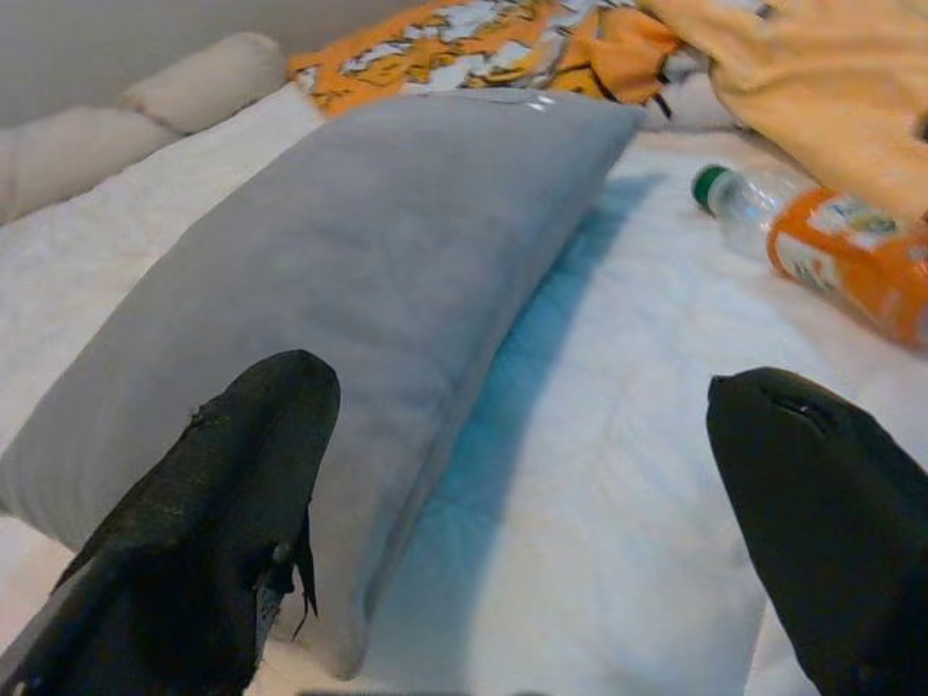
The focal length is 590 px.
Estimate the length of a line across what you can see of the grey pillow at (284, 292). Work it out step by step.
Actual size ≈ 18.1 cm
Endpoints: (181, 239), (477, 391)
Apparent size = √((477 − 181)² + (391 − 239)²) = 333 px
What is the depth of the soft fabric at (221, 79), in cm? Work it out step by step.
Actual size ≈ 25.7 cm
Endpoints: (148, 116), (280, 50)
Apparent size = √((280 − 148)² + (116 − 50)²) = 148 px
Depth = focal length × actual size / apparent size = 590 × 25.7 / 148 = 102.5 cm
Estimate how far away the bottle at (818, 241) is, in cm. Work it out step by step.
Actual size ≈ 5.4 cm
Endpoints: (803, 282), (838, 192)
Apparent size = √((838 − 803)² + (282 − 192)²) = 97 px
Depth = focal length × actual size / apparent size = 590 × 5.4 / 97 = 32.8 cm
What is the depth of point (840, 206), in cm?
32.7
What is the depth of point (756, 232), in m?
0.389
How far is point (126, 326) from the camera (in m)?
0.289
